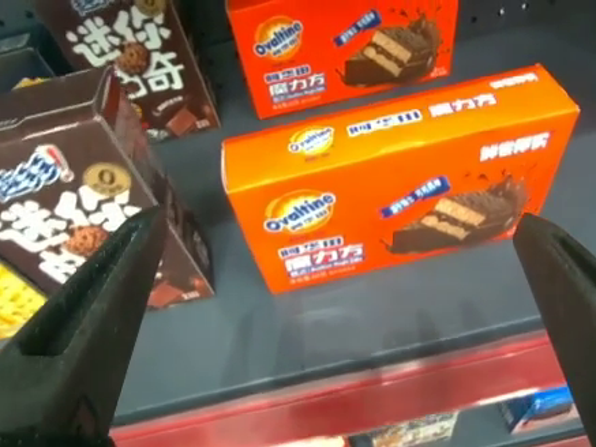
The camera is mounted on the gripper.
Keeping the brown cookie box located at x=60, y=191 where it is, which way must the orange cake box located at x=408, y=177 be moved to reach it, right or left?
left
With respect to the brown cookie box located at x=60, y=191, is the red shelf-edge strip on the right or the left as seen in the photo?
right
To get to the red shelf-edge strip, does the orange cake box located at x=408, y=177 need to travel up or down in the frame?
down
